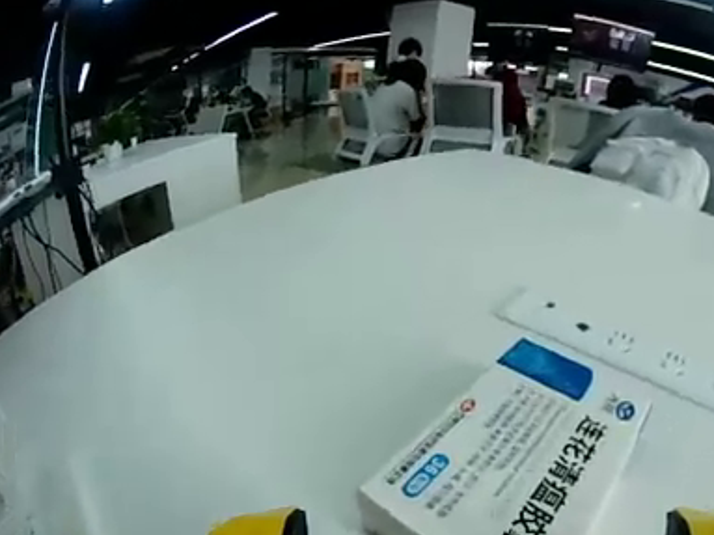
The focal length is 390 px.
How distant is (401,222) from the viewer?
17.94 inches

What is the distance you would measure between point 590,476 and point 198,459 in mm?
191

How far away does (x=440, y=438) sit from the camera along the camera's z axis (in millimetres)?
145

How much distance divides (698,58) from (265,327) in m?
6.311

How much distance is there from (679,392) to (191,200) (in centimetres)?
199.3

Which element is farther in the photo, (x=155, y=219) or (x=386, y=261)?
(x=155, y=219)

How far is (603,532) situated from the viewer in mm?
115

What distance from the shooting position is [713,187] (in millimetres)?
690

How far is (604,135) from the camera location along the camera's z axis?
3.126 feet

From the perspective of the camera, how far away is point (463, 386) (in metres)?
0.211

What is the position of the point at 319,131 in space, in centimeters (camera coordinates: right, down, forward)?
(-61.2, -188.6, 532.0)

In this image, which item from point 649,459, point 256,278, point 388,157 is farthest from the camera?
point 388,157

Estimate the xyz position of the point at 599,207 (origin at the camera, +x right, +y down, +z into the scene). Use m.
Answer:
(0.350, -0.103, 0.508)

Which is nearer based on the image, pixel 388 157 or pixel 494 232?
pixel 494 232

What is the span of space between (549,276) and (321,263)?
20.8 cm

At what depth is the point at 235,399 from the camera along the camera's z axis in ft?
0.728

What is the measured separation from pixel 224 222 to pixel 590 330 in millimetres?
462

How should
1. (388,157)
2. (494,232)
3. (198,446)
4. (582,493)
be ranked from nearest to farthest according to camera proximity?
(582,493), (198,446), (494,232), (388,157)

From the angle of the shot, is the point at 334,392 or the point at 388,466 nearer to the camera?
the point at 388,466

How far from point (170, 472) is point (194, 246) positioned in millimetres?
322

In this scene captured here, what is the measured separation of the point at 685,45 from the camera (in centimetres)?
345.2

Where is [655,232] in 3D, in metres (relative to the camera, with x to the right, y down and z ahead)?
(0.391, -0.066, 0.423)

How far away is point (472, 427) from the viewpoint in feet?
0.487
